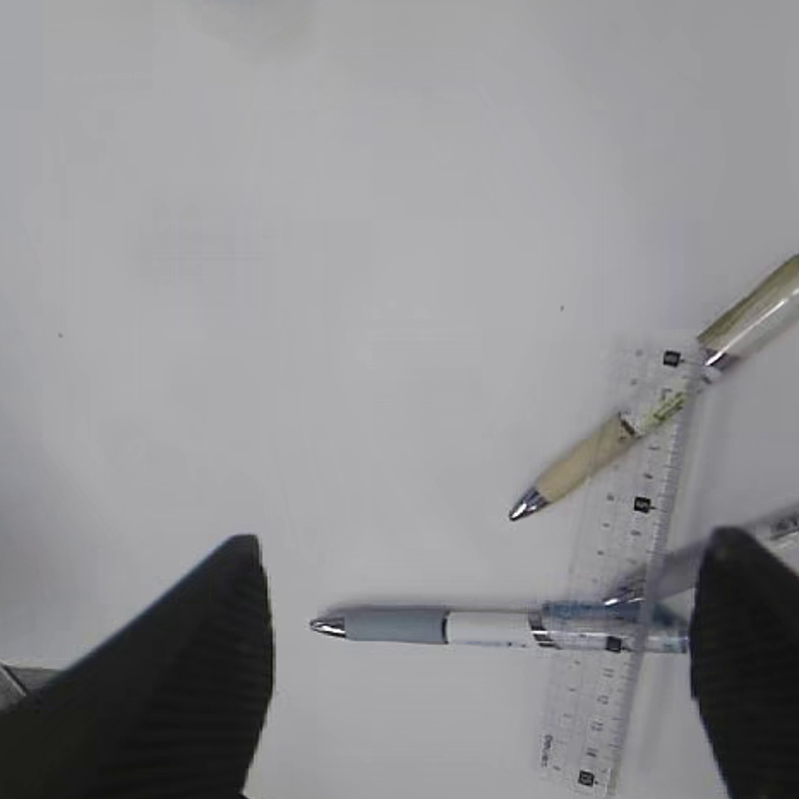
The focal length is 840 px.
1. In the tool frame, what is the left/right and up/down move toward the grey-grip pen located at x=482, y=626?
right by 4 mm; down by 135 mm
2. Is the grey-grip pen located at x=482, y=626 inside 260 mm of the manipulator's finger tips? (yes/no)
yes
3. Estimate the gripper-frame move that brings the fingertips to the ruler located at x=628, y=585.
right by 53 mm; down by 106 mm; forward by 127 mm
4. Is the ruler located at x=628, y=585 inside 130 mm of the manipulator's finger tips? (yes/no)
no
